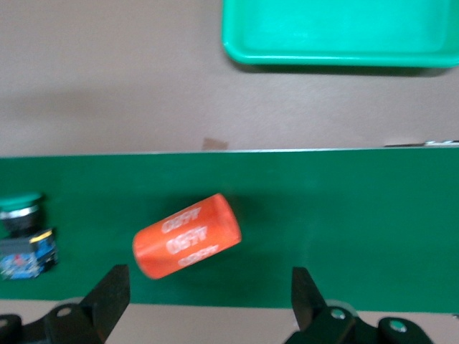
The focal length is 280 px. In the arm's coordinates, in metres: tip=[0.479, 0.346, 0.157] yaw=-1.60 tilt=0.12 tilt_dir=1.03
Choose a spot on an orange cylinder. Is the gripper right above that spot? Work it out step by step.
Orange cylinder: pixel (187, 234)
Spot straight below the gripper: (221, 253)
Error right in the image ≈ -0.022 m
Error up in the image ≈ 0.014 m
Image right, in the arm's axes = (cos(yaw), sin(yaw)) = (cos(-1.60), sin(-1.60)) = (-0.029, -1.000)
Image up, in the arm's axes = (-sin(yaw), cos(yaw)) = (1.000, -0.029)
Move = error right × image right + error up × image up = -0.022 × (-0.029, -1.000) + 0.014 × (1.000, -0.029) = (0.015, 0.022) m
Goal = tip + move = (0.479, 0.346) + (0.015, 0.022) = (0.494, 0.368) m
Distance to move = √(0.015² + 0.022²) = 0.027 m
Lined up (within 0.02 m)? 0.027 ≥ 0.02, so no
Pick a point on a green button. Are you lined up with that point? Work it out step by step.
Green button: pixel (22, 243)
Spot straight below the gripper: (221, 253)
Error right in the image ≈ -0.189 m
Error up in the image ≈ -0.008 m (measured in the arm's xy plane; from this camera angle, the point appears above the landing spot)
Image right, in the arm's axes = (cos(yaw), sin(yaw)) = (cos(-1.60), sin(-1.60)) = (-0.029, -1.000)
Image up, in the arm's axes = (-sin(yaw), cos(yaw)) = (1.000, -0.029)
Move = error right × image right + error up × image up = -0.189 × (-0.029, -1.000) + (-0.008) × (1.000, -0.029) = (-0.003, 0.189) m
Goal = tip + move = (0.479, 0.346) + (-0.003, 0.189) = (0.476, 0.535) m
Distance to move = √((-0.003)² + 0.189²) = 0.189 m
Lined up (within 0.02 m)? 0.189 ≥ 0.02, so no
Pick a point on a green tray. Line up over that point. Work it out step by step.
Green tray: pixel (338, 36)
Spot straight below the gripper: (221, 253)
Error right in the image ≈ 0.114 m
Error up in the image ≈ 0.197 m
Image right, in the arm's axes = (cos(yaw), sin(yaw)) = (cos(-1.60), sin(-1.60)) = (-0.029, -1.000)
Image up, in the arm's axes = (-sin(yaw), cos(yaw)) = (1.000, -0.029)
Move = error right × image right + error up × image up = 0.114 × (-0.029, -1.000) + 0.197 × (1.000, -0.029) = (0.194, -0.120) m
Goal = tip + move = (0.479, 0.346) + (0.194, -0.120) = (0.673, 0.226) m
Distance to move = √(0.194² + (-0.120)²) = 0.228 m
Lined up to begin with (within 0.02 m)? 0.228 ≥ 0.02, so no
